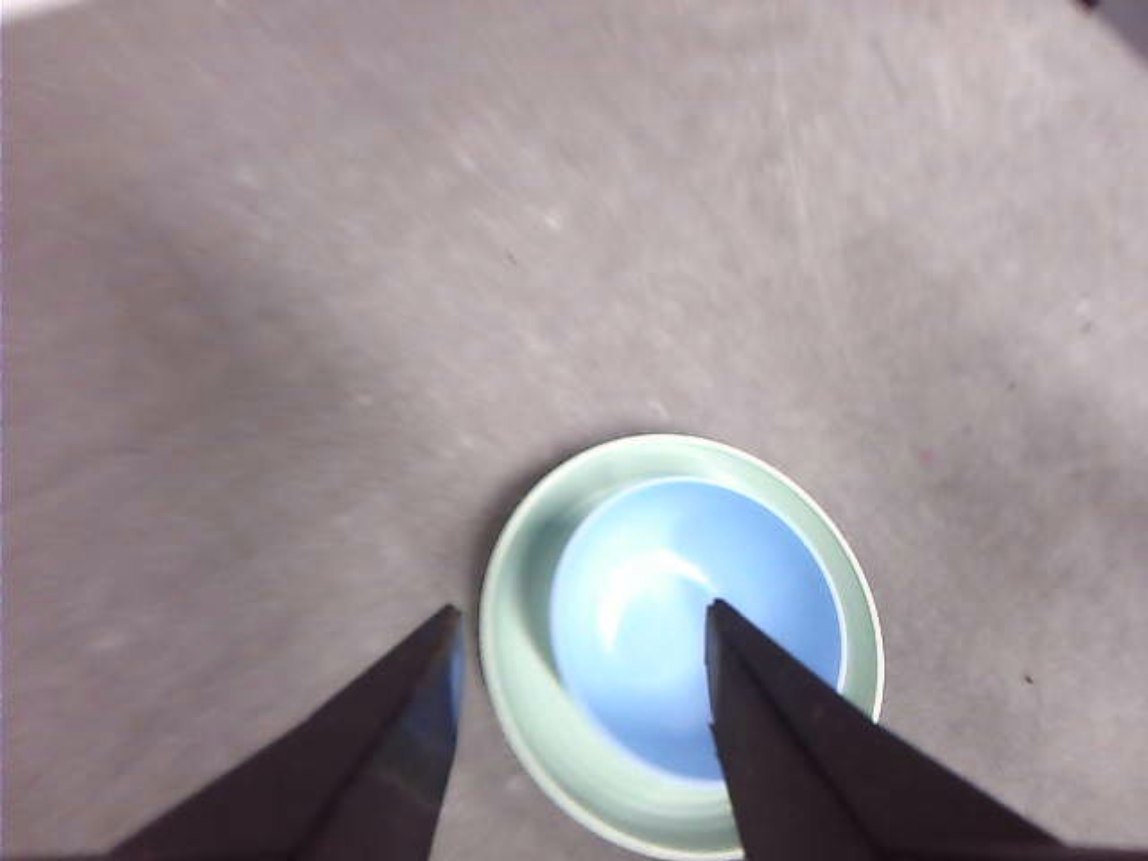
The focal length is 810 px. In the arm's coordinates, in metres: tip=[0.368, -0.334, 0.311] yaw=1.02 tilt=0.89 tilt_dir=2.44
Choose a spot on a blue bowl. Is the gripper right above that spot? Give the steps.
Blue bowl: pixel (671, 546)
Where the gripper would land: (481, 809)
Offset right in the image ≈ 0.092 m
Offset up in the image ≈ 0.125 m
Image right, in the arm's axes = (cos(yaw), sin(yaw)) = (cos(1.02), sin(1.02)) = (0.523, 0.852)
Image up, in the arm's axes = (-sin(yaw), cos(yaw)) = (-0.852, 0.523)
Move = offset right × image right + offset up × image up = 0.092 × (0.523, 0.852) + 0.125 × (-0.852, 0.523) = (-0.058, 0.144) m
Target = tip + move = (0.368, -0.334) + (-0.058, 0.144) = (0.310, -0.190) m
Length of the move = √((-0.058)² + 0.144²) = 0.155 m
Lined up (within 0.02 m)? 0.155 ≥ 0.02, so no
